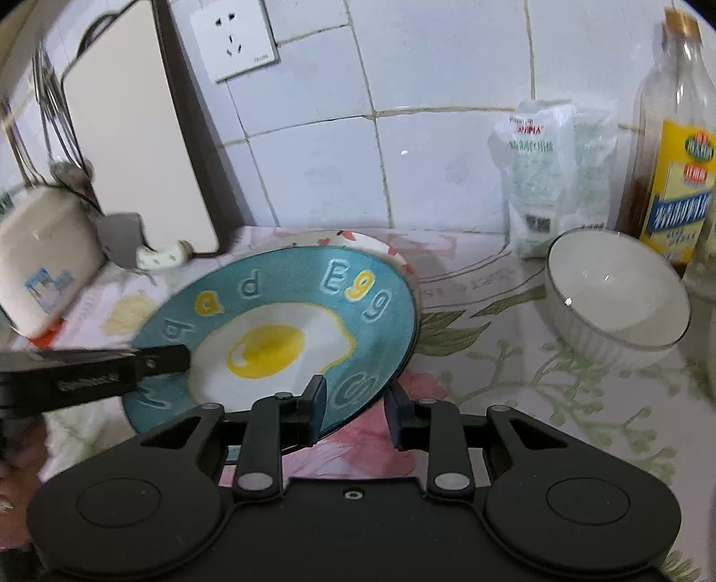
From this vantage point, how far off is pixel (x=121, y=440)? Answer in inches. 9.1 inches
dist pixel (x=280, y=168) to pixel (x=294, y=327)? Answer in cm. 22.9 centimetres
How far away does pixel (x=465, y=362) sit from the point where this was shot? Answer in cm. 22.7 centimetres
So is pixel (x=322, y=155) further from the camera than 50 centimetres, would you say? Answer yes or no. no
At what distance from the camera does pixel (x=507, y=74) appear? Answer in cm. 20.9 centimetres
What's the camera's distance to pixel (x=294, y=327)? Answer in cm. 21.5 centimetres
